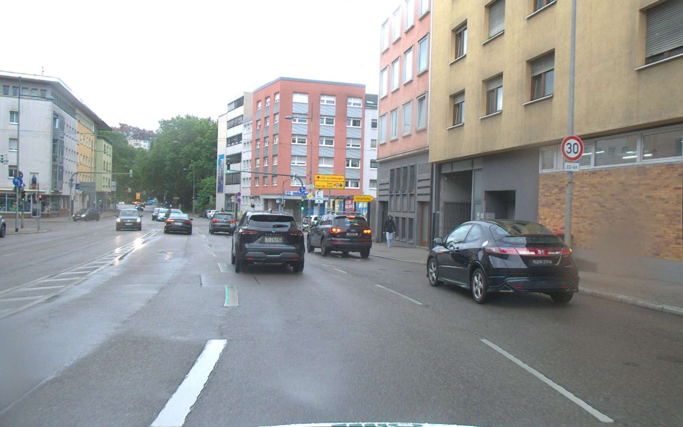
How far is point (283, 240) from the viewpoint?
1444 cm

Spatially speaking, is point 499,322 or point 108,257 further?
point 108,257

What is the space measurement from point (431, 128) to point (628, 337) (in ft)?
68.0

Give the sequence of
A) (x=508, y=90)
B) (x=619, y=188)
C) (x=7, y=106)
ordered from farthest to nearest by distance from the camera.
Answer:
(x=7, y=106)
(x=508, y=90)
(x=619, y=188)

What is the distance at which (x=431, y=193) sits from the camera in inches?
1120

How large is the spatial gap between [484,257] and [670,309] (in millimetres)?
3131

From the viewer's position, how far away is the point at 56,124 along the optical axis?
6814 cm

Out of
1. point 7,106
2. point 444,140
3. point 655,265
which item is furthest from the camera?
point 7,106

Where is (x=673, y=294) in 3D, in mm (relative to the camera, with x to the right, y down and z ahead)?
(6251, 1535, 11000)

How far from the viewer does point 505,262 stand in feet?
31.5

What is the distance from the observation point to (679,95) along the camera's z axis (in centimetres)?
1268

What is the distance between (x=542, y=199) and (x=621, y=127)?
4.67 metres

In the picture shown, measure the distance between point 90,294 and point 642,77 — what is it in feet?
43.0

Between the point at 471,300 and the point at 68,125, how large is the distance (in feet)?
255

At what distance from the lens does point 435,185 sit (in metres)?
27.8

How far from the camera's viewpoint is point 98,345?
21.6 ft

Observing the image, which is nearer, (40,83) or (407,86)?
(407,86)

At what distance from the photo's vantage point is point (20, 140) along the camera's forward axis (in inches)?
2608

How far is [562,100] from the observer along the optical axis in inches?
664

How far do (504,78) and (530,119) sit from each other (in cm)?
250

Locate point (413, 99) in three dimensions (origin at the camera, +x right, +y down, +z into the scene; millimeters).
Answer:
(3585, -5730, 31240)

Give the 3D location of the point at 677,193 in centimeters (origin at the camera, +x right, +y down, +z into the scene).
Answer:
(760, -36, 1322)

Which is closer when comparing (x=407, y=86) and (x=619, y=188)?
(x=619, y=188)
